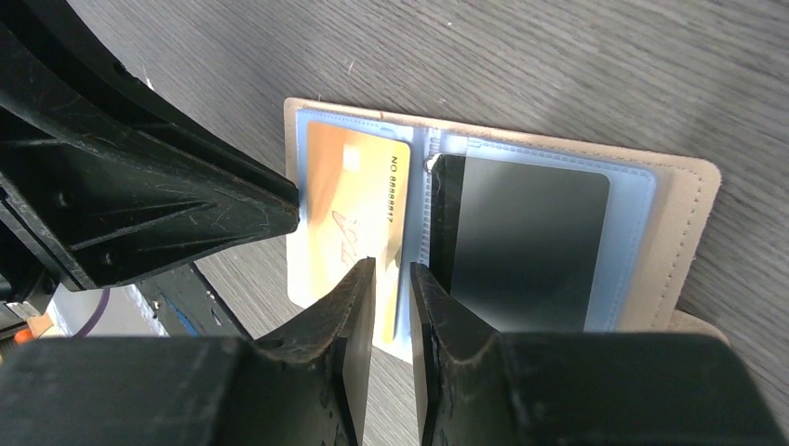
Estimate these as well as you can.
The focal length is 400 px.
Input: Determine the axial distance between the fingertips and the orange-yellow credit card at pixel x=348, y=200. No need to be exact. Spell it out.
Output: three centimetres
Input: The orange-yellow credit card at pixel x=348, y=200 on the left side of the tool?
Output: yes
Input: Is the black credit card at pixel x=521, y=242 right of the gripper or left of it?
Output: right
